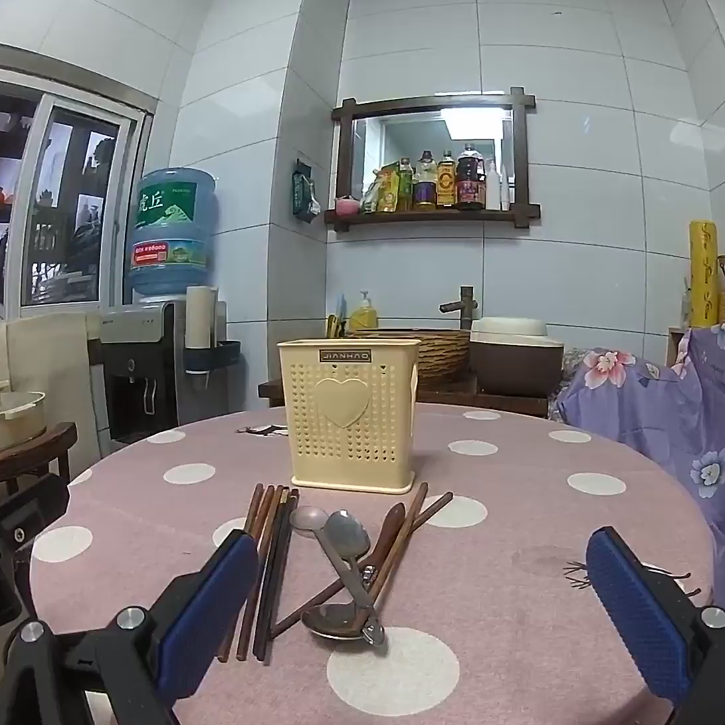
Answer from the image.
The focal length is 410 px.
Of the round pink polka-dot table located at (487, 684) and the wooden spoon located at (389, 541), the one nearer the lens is the round pink polka-dot table.
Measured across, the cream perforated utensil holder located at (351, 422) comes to 0.133 m.
